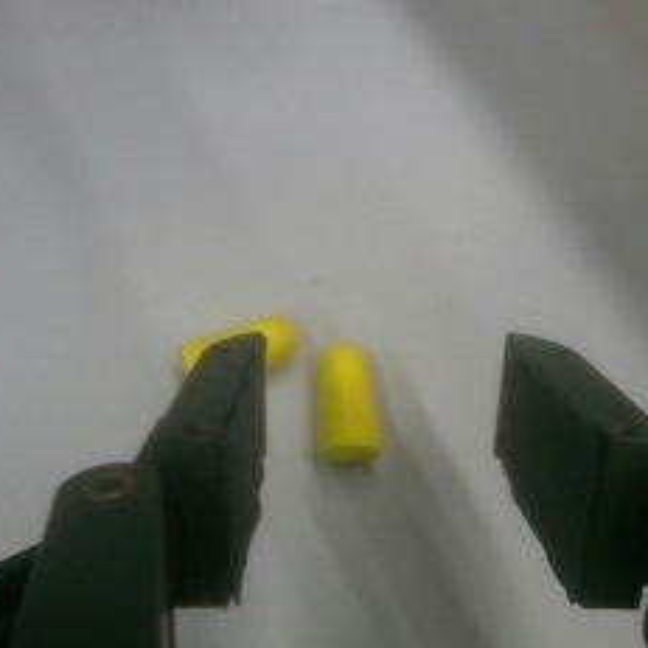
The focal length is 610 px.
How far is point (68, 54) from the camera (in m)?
0.17
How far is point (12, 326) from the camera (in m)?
0.14
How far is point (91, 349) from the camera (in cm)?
13.5
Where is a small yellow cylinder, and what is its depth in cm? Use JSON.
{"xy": [352, 439], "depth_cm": 11.6}
